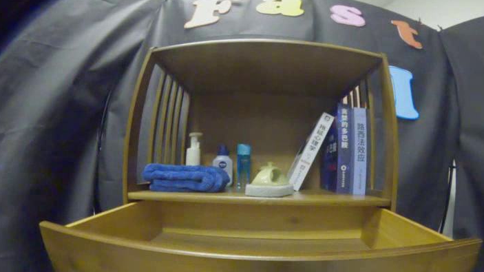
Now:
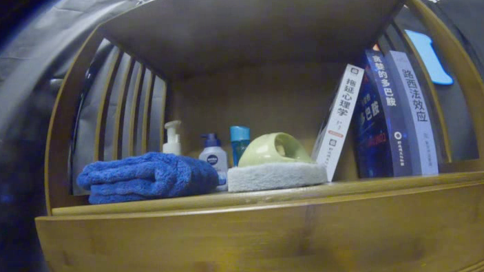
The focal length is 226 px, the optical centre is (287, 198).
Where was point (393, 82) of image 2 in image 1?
[350, 131]
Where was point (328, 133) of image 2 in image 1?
[300, 161]
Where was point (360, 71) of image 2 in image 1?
[331, 118]
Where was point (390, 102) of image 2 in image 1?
[344, 145]
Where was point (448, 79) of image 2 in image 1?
[412, 115]
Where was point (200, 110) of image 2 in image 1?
[214, 123]
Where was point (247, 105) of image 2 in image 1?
[250, 126]
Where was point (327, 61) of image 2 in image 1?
[313, 96]
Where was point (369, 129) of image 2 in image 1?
[329, 158]
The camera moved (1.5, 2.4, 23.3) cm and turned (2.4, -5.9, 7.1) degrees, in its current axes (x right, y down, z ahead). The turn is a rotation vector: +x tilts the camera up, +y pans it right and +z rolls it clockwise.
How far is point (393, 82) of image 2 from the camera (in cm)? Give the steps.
Match in image 1: (350, 131)
Lens distortion: too large to triangulate
Depth ~ 29.5 cm
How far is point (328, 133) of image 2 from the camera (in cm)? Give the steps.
Match in image 1: (300, 161)
Lens distortion: too large to triangulate
Depth ~ 33.6 cm
